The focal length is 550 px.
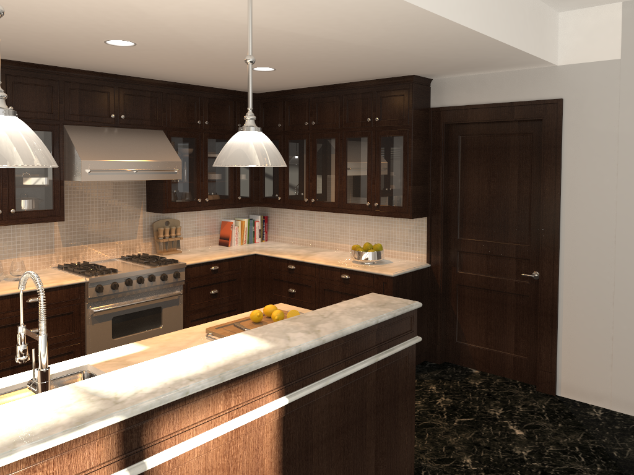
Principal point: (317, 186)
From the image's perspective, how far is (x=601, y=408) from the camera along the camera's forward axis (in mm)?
4086

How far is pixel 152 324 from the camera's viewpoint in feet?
15.7

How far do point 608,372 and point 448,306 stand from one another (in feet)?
4.51

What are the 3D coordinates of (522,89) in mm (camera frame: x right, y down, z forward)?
(1664, -783, 4431)

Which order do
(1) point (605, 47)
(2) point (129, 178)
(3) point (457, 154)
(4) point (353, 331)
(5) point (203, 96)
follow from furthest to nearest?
(5) point (203, 96) → (3) point (457, 154) → (2) point (129, 178) → (1) point (605, 47) → (4) point (353, 331)

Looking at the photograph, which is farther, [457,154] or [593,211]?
[457,154]

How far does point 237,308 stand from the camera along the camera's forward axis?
18.1 feet

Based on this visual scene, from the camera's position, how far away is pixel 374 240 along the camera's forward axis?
542 centimetres

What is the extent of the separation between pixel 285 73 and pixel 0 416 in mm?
3558

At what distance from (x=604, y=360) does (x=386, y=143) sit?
2436 mm

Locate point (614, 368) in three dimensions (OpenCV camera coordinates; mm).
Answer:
(2198, 1354, 4039)

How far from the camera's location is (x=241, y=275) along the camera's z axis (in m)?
5.54

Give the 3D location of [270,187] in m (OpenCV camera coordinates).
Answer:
(-0.50, 0.01, 5.94)

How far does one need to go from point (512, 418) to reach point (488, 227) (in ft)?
5.09

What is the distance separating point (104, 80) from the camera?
4.70 meters

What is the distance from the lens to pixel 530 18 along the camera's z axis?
12.4 feet

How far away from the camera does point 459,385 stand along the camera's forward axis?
4497mm

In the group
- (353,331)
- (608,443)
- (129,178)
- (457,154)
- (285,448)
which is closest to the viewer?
(285,448)

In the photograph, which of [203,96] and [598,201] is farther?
[203,96]

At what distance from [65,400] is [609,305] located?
3786 mm

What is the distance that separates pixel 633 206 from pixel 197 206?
3799mm

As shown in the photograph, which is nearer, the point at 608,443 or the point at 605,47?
the point at 608,443

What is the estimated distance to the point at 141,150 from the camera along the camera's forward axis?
15.6 feet
